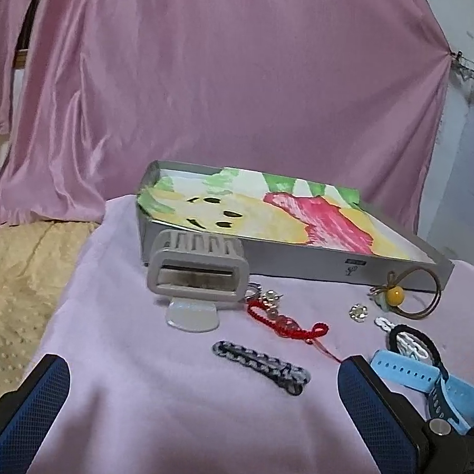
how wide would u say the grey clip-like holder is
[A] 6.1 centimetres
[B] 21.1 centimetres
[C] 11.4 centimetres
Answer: [A]
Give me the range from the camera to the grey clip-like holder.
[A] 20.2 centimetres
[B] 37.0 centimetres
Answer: [A]
